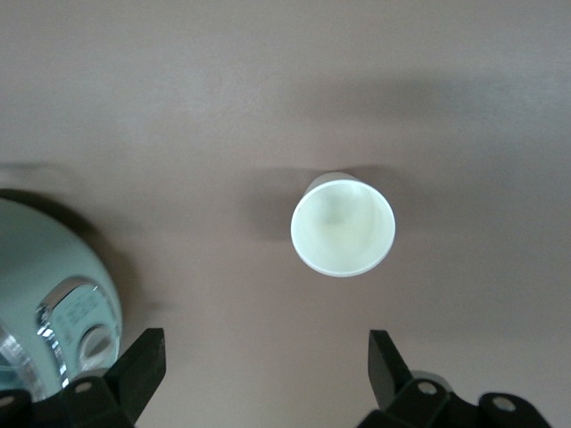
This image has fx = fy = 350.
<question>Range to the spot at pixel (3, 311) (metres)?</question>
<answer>roughly 0.247 m</answer>
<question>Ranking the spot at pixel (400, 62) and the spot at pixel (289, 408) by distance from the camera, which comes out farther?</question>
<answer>the spot at pixel (289, 408)</answer>
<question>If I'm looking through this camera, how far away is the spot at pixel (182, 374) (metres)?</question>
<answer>roughly 0.414 m</answer>
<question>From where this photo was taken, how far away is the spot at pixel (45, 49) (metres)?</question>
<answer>roughly 0.304 m</answer>
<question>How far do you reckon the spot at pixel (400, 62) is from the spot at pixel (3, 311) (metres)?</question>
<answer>roughly 0.364 m</answer>
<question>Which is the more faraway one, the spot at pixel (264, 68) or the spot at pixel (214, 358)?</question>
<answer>the spot at pixel (214, 358)</answer>
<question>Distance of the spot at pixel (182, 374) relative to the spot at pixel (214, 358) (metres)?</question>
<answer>roughly 0.049 m</answer>
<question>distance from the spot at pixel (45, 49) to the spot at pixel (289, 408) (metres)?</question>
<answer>roughly 0.457 m</answer>
